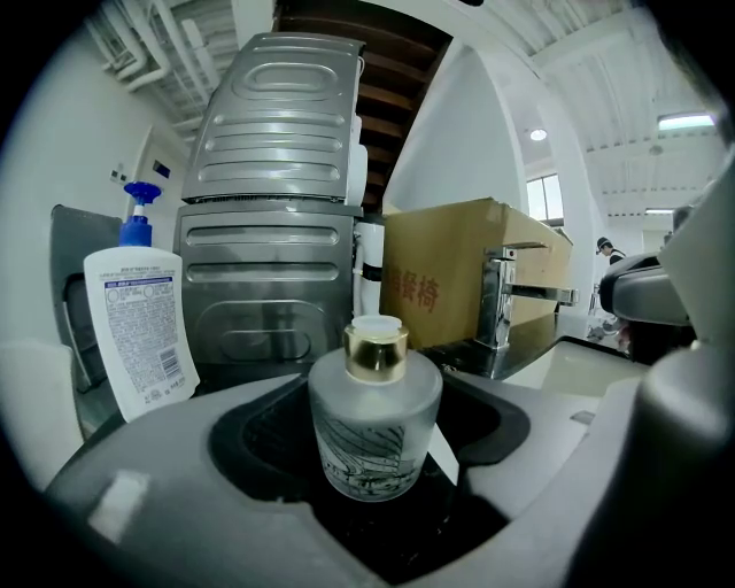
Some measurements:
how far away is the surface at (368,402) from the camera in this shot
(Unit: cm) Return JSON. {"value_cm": 7.2}
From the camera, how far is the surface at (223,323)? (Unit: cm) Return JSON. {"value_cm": 37.1}
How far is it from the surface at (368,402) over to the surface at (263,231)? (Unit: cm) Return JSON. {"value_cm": 45.3}
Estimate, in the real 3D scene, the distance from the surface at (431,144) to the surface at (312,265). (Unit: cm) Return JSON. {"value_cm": 154.9}
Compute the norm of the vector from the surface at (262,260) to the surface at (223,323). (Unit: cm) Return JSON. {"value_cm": 20.0}
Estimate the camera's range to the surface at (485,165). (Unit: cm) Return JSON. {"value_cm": 76.2}
